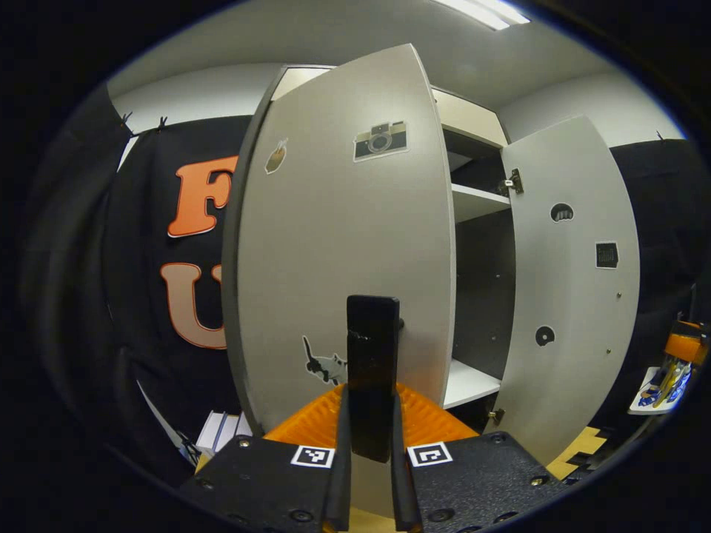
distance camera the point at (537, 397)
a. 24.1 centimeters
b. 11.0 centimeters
b.
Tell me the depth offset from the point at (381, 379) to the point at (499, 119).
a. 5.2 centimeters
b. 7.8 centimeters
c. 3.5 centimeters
a.
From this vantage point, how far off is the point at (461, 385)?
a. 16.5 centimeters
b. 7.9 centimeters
a.
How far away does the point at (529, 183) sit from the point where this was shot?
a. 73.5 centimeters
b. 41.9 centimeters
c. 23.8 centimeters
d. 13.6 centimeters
d.
